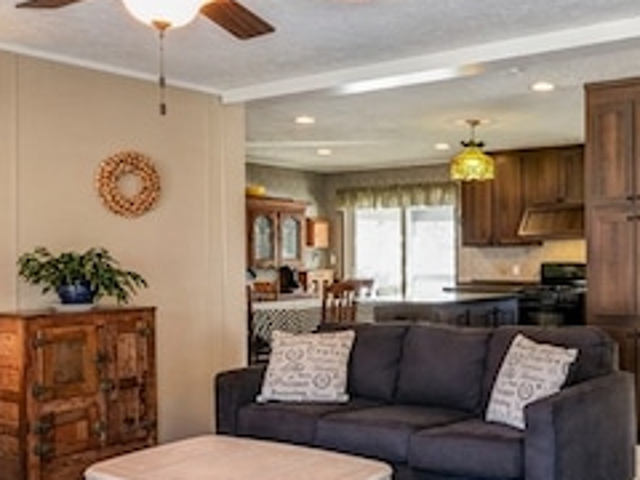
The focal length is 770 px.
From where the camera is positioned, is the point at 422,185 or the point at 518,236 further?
the point at 422,185

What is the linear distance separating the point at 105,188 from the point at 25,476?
1756 millimetres

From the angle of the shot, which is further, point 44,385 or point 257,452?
point 44,385

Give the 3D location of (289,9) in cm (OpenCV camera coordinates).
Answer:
(-11, -112, 393)

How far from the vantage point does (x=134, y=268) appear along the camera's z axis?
5464 mm

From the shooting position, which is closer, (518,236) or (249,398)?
(249,398)

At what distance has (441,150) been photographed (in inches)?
348

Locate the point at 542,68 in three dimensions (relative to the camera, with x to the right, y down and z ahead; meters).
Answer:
(1.36, -1.06, 4.58)

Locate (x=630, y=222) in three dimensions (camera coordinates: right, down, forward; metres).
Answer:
(2.07, -0.12, 4.85)

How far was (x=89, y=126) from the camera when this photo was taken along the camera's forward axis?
17.3 ft

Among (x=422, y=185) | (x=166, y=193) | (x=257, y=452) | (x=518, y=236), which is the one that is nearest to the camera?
(x=257, y=452)

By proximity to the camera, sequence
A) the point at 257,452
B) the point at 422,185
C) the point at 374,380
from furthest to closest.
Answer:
the point at 422,185 > the point at 374,380 > the point at 257,452

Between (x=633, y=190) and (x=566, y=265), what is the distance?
9.80ft

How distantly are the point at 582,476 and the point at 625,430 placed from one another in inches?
21.1

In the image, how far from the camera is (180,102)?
5765 millimetres

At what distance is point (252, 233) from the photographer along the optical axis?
969 cm

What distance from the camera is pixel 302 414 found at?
4162 mm

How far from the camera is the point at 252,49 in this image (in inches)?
186

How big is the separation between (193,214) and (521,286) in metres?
3.96

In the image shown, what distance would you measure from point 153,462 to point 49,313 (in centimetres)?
143

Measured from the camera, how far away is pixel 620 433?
365 centimetres

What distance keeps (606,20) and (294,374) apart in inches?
99.8

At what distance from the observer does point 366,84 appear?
5032 millimetres
